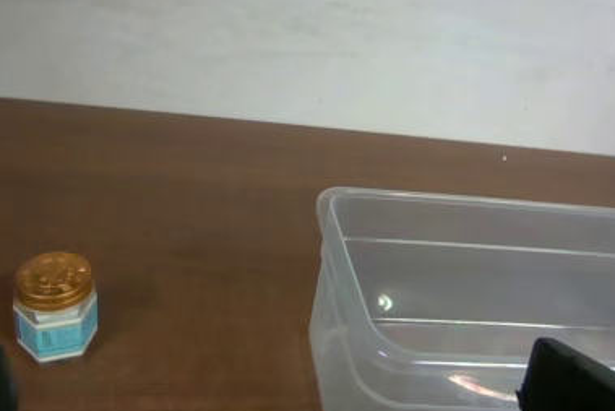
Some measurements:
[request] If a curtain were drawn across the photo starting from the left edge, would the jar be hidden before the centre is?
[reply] Yes
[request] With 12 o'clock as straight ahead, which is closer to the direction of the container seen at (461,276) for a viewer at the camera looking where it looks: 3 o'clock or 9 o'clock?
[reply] 3 o'clock
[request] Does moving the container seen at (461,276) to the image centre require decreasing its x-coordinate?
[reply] Yes
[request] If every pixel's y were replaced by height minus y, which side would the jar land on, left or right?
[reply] Left
